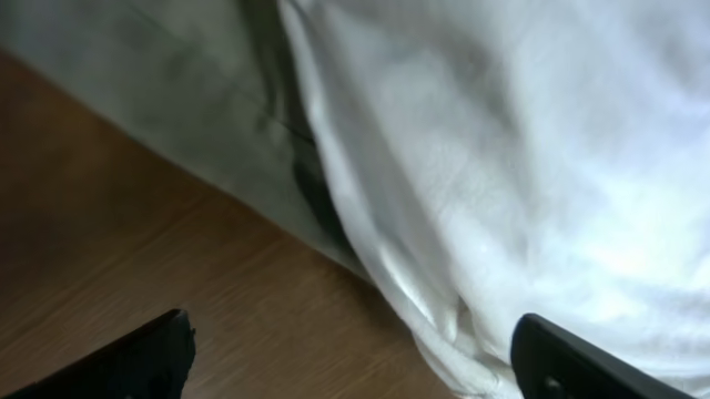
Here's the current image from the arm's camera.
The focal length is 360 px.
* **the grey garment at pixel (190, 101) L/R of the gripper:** left
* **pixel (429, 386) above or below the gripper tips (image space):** below
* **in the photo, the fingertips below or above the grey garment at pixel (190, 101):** below
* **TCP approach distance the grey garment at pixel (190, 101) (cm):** 4.9
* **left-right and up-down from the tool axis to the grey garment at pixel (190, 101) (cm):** left 5.4, then up 5.1
